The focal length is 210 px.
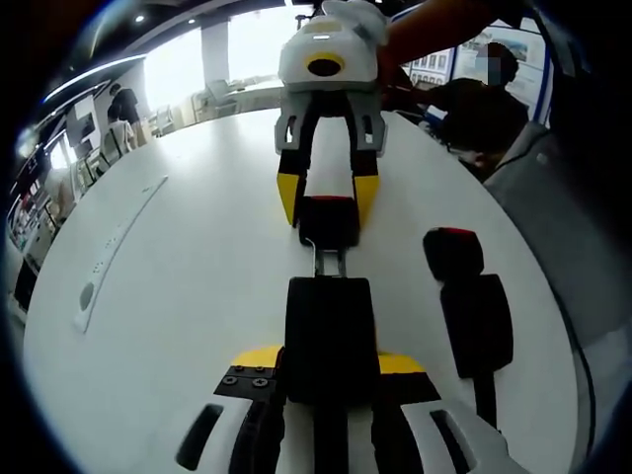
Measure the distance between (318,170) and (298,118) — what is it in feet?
0.404

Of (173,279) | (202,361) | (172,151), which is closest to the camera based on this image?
(202,361)

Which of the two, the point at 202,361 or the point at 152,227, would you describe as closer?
the point at 202,361

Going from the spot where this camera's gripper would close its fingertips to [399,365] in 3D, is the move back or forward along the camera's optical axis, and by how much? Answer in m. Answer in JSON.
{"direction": "back", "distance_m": 0.030}

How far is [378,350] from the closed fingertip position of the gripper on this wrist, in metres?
0.037

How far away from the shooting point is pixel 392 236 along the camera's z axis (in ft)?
0.652

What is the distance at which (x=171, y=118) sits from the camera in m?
2.354

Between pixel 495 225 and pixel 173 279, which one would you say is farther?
pixel 495 225

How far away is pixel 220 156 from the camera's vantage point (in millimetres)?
322

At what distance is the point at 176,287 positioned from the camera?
0.154 meters

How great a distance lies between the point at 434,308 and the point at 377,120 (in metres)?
0.167

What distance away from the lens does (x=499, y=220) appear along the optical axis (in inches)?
9.05

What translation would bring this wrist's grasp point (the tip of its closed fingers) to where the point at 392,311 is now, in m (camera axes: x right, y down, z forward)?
(0.047, -0.014, 0.034)

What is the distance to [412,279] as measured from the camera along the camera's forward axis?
16.8 centimetres

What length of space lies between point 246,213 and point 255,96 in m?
1.903

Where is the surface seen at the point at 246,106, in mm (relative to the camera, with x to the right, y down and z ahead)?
(-754, -1380, 1508)

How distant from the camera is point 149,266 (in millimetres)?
167

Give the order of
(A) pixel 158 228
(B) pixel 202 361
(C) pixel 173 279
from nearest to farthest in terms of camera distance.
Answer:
(B) pixel 202 361
(C) pixel 173 279
(A) pixel 158 228

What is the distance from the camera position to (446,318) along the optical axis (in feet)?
0.441

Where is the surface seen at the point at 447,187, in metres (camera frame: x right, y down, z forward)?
(0.186, -0.101, 0.271)

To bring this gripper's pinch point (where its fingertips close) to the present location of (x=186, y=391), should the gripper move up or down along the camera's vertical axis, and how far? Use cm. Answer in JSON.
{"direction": "down", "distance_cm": 4.2}

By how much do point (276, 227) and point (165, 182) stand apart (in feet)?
0.895

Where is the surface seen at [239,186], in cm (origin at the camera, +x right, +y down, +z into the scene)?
(-11.6, -8.9, 25.3)

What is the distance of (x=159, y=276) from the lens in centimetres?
16.0

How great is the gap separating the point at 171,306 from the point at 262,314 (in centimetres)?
8.8

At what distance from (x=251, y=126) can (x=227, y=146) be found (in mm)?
130

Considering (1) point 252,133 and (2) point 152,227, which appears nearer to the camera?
(2) point 152,227
